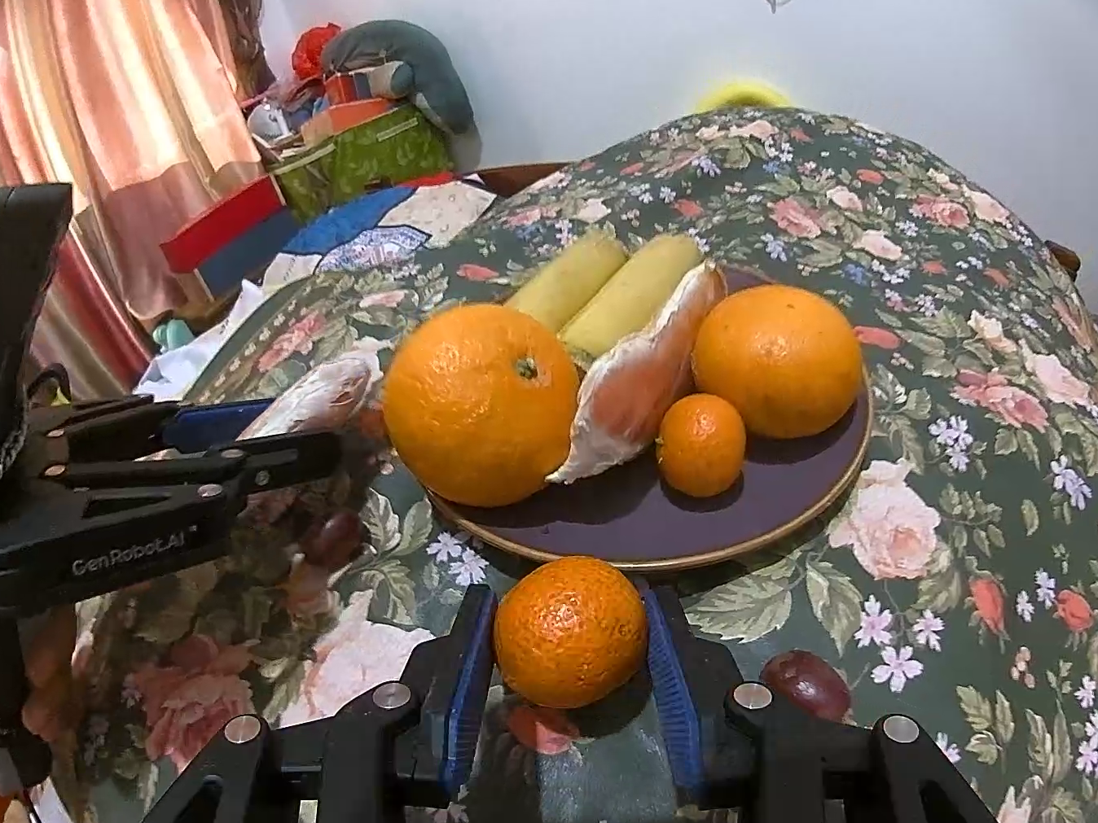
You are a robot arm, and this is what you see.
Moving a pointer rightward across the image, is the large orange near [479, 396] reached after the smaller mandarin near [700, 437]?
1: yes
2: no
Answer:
2
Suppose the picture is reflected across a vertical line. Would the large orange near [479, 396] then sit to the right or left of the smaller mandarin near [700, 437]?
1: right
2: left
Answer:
1
